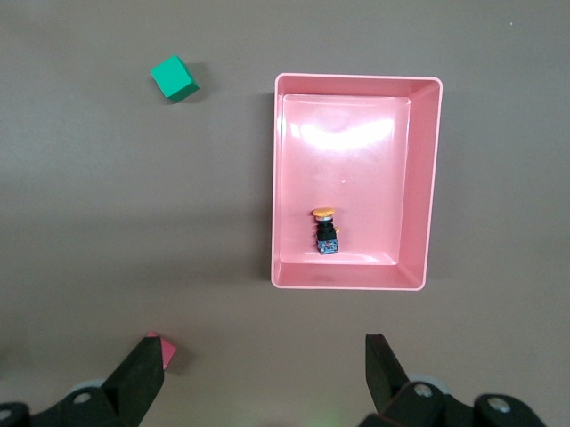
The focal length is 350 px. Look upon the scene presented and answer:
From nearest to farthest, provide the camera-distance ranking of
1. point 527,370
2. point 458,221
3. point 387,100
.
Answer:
point 387,100 → point 458,221 → point 527,370

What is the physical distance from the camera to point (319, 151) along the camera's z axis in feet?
1.978

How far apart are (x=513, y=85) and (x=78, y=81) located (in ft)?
2.439

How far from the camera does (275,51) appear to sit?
0.576 meters

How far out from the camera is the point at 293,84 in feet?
1.736

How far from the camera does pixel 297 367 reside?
674mm

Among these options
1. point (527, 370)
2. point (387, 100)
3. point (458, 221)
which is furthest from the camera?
point (527, 370)

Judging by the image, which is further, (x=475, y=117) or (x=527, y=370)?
(x=527, y=370)

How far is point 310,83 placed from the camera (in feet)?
1.713

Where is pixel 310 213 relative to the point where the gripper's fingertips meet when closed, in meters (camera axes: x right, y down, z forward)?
(0.053, -0.063, 0.459)

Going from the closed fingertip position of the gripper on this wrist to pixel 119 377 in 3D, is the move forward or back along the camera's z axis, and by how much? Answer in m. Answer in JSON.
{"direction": "back", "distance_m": 0.049}

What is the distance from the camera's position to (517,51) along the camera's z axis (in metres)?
0.574

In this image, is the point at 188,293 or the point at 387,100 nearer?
the point at 387,100

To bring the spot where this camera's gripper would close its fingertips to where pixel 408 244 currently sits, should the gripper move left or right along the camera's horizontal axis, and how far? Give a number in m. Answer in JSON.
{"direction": "right", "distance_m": 0.220}

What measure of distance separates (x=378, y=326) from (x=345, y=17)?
555 mm

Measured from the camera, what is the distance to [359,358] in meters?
0.671

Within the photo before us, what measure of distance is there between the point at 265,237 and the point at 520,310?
507 millimetres

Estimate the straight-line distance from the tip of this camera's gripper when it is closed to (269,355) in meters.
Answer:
0.550

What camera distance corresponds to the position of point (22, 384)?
0.681 meters

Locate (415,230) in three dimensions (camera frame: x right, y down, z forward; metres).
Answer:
(0.211, 0.026, 0.565)

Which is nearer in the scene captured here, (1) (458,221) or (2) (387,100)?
(2) (387,100)

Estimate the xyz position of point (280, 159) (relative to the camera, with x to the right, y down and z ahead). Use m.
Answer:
(-0.011, -0.097, 0.605)

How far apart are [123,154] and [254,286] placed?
335 mm

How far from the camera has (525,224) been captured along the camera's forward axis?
625 mm

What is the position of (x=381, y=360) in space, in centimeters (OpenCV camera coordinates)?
(3.4, 5.3, 12.4)

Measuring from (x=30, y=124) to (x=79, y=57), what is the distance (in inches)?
5.81

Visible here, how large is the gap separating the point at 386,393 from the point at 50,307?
0.733m
